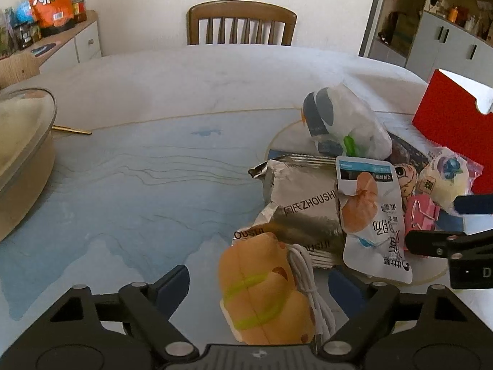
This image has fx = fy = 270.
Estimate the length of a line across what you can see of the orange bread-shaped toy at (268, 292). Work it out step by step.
True span ≈ 4.1 cm
Endpoints: (226, 311), (295, 282)
Apparent span = √((295 − 226)² + (311 − 282)²) = 75 px
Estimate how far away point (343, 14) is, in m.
1.039
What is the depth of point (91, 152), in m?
0.258
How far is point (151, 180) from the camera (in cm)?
24.0
